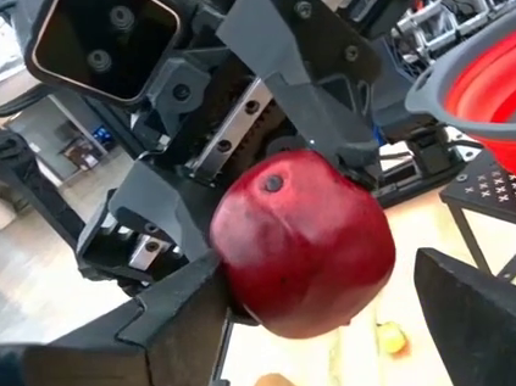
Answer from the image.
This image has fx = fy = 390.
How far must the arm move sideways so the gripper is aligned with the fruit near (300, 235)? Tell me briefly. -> 0.6 cm to the left.
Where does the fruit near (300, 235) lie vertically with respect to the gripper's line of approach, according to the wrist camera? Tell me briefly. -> Estimate: 1.6 cm up.
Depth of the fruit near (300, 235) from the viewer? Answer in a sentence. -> I'd estimate 9.0 cm.
